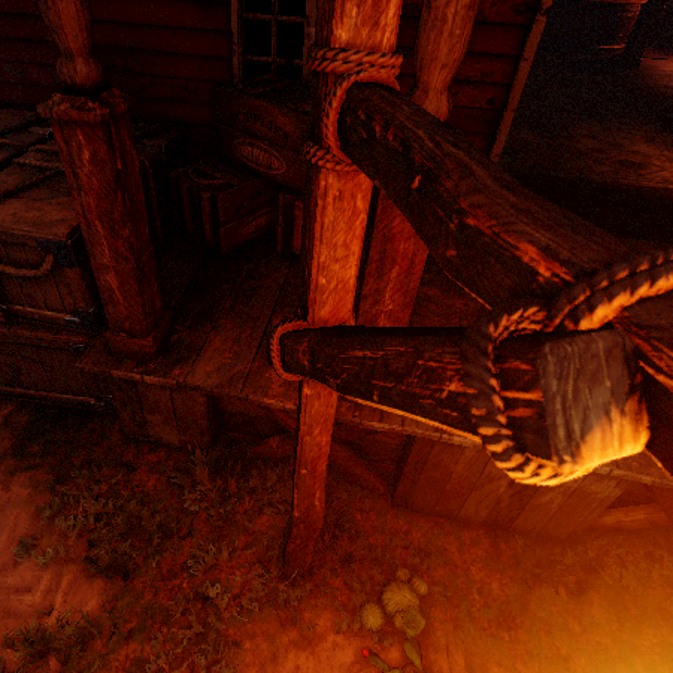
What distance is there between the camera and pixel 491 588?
3373 mm

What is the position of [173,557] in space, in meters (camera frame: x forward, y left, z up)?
(3.20, 1.15, -1.55)

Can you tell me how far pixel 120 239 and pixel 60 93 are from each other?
2.50 feet

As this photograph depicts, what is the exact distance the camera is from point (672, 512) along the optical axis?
3368 millimetres

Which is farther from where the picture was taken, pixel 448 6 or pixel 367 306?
pixel 367 306

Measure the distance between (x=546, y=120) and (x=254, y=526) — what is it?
24.7 feet

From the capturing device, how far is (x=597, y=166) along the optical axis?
21.8ft

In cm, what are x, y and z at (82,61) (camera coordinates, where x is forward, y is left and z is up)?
(212, 118, 127)

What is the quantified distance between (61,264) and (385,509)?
294 cm

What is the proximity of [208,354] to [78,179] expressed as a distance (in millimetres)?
1406

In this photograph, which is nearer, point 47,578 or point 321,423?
point 321,423

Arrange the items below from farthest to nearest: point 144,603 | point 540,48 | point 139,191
point 540,48 > point 144,603 > point 139,191

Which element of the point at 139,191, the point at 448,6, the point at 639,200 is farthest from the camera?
the point at 639,200

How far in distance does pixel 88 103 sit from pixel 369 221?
3.22 metres

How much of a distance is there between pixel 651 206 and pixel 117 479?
6286 mm

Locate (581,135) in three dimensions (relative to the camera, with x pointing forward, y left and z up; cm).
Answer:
(748, -349, 291)

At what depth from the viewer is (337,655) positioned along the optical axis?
2.92 metres

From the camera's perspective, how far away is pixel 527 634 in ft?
10.4

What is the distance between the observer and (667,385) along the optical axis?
0.56m

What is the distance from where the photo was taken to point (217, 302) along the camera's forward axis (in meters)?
3.78

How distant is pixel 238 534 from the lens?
338 centimetres

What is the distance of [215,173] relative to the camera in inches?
163
